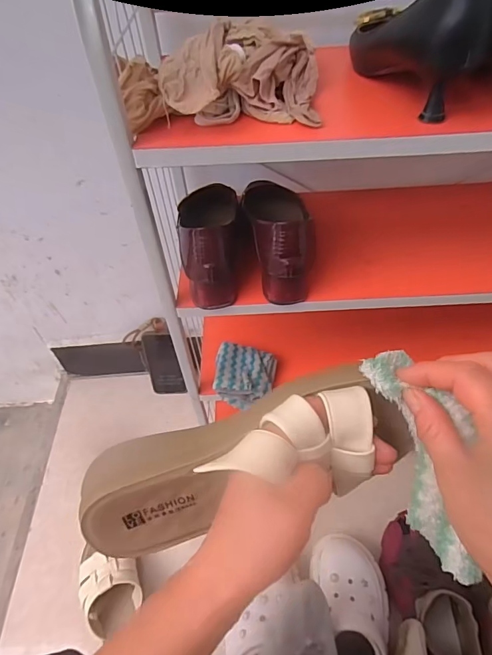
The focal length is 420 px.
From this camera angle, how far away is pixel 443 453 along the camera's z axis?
23.5 centimetres

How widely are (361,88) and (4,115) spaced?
0.472 metres

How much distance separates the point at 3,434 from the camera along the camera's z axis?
3.544 feet

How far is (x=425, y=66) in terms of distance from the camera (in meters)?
0.330

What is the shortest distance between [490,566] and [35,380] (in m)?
1.066

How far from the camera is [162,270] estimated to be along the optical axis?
45.0 centimetres

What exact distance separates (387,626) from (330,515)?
180 mm

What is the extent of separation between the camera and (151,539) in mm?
298

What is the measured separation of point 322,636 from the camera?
0.545m

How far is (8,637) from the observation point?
679 millimetres

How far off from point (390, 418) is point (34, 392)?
1037 millimetres

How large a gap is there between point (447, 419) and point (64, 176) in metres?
0.626

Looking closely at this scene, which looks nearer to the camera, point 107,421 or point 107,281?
point 107,281

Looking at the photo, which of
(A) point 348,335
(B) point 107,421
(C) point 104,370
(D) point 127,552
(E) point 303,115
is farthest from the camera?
(C) point 104,370

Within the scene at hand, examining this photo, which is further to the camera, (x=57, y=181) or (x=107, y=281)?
(x=107, y=281)

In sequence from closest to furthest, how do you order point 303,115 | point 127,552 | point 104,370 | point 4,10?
point 127,552 → point 303,115 → point 4,10 → point 104,370

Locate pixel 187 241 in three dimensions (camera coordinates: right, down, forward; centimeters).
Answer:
(-6.2, -9.2, 44.9)

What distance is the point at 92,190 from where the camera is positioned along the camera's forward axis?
66.0 centimetres

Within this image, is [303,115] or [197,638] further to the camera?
[303,115]

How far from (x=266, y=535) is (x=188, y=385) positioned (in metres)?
0.411

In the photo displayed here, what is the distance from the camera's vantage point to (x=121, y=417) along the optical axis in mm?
921

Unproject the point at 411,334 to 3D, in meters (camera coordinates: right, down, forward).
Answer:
(0.293, 0.012, 0.743)

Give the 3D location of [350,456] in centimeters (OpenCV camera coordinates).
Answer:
(6.6, 8.1, 26.5)
